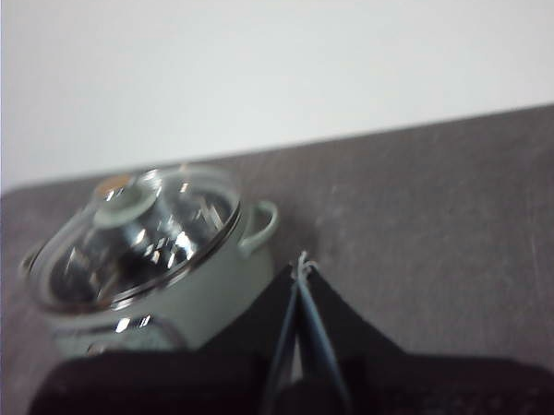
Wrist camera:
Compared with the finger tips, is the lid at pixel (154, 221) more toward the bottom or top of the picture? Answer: Top.
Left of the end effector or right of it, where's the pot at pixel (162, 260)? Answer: Left.
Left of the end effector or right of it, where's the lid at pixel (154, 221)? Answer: Left.
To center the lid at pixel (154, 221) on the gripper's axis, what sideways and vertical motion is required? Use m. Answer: Left: 0.179 m, down: 0.144 m.
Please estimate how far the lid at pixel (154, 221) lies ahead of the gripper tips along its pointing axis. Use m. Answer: 0.354 m.
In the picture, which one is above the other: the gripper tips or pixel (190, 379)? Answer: The gripper tips.
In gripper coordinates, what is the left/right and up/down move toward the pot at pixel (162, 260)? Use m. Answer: Left: 0.172 m, down: 0.192 m.
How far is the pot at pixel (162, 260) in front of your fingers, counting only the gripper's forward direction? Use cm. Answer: 34.4 cm.
